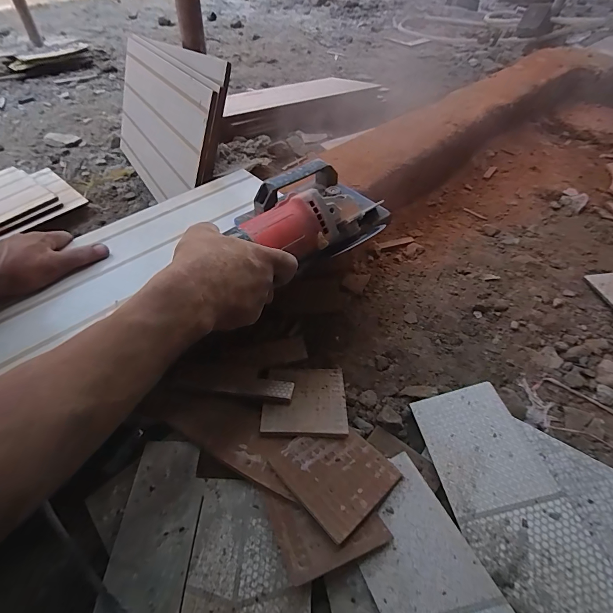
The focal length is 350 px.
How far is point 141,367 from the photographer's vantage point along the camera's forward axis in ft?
0.741

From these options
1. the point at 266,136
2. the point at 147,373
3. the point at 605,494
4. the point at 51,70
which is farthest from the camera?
the point at 51,70

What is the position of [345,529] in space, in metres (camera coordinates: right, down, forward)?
(0.034, 0.198, 0.310)

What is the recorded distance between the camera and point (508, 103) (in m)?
0.809

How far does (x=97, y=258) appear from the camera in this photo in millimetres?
438

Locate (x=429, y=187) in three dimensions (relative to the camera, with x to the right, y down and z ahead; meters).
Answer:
(0.248, -0.240, 0.707)

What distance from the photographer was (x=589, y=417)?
411 mm

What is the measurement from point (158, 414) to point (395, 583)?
290mm

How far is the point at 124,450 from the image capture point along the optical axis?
1.279 ft

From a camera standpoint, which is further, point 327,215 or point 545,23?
point 545,23

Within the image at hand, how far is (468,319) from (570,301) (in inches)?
6.36

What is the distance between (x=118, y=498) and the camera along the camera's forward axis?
1.205 ft

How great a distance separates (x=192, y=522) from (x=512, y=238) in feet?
2.112

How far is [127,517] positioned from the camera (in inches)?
13.78

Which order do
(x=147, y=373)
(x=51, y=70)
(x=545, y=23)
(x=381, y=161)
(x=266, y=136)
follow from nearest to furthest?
1. (x=147, y=373)
2. (x=381, y=161)
3. (x=266, y=136)
4. (x=51, y=70)
5. (x=545, y=23)

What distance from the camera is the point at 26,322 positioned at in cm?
38.5

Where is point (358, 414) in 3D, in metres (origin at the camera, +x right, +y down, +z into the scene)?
(0.063, 0.131, 0.426)

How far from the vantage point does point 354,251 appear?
23.68 inches

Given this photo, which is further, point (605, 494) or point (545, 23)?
point (545, 23)

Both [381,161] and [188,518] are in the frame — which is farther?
[381,161]

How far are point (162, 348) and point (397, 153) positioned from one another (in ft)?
1.866

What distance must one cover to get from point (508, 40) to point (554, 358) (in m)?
1.918

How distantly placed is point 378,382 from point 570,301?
32.1cm
